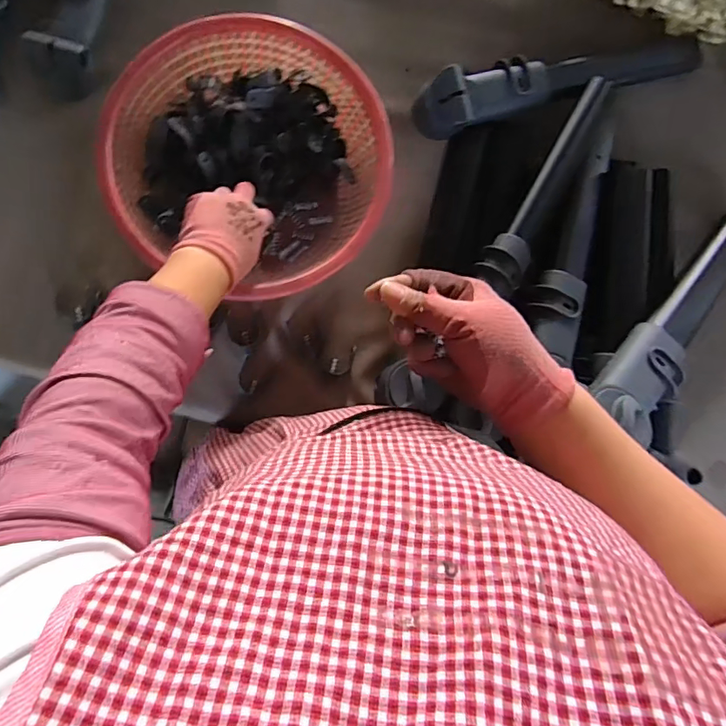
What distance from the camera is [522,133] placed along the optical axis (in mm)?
608

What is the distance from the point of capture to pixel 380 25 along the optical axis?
0.60 metres

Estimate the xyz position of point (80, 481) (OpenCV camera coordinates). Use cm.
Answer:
(-15.2, 6.3, 25.8)

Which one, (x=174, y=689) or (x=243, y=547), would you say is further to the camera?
(x=243, y=547)

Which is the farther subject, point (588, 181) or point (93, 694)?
point (588, 181)

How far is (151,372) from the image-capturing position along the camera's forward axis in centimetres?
33.3

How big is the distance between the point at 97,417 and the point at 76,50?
450 millimetres

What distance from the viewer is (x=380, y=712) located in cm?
18.1

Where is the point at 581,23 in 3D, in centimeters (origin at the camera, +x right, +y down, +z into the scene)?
(29.2, -46.1, 65.8)

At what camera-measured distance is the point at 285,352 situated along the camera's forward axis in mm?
591

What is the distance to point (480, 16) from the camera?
24.94 inches

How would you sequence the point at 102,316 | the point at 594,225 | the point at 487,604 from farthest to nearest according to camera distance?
1. the point at 594,225
2. the point at 102,316
3. the point at 487,604

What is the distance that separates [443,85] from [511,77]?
9.3 cm

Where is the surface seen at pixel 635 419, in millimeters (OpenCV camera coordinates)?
(240, 46, 486)

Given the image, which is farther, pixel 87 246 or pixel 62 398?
pixel 87 246

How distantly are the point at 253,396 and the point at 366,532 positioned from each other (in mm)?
396

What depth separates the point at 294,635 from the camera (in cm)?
19.2

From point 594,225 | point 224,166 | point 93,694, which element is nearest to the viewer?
point 93,694

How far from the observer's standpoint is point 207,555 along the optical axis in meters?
0.20

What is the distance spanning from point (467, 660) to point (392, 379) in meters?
0.39

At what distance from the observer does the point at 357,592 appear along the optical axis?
0.679ft

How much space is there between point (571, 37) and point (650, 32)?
4.29 inches

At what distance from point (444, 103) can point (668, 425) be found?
450mm
